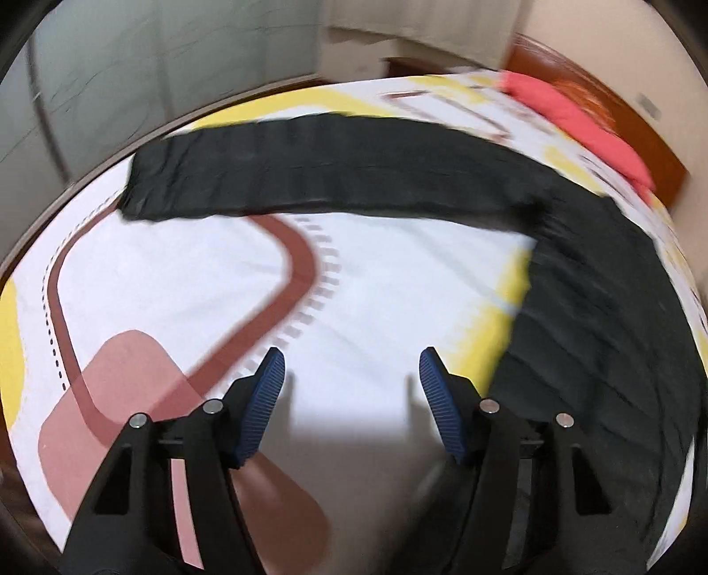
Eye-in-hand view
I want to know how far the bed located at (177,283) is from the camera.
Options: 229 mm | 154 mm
154 mm
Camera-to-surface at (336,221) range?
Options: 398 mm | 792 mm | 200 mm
200 mm
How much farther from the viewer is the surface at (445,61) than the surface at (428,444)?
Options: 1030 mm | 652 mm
1030 mm
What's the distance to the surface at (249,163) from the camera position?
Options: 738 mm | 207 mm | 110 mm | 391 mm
207 mm
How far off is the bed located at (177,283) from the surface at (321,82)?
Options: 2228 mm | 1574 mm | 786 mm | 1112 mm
2228 mm
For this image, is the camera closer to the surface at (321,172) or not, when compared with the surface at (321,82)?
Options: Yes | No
Yes
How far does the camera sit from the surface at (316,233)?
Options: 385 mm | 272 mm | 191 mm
191 mm
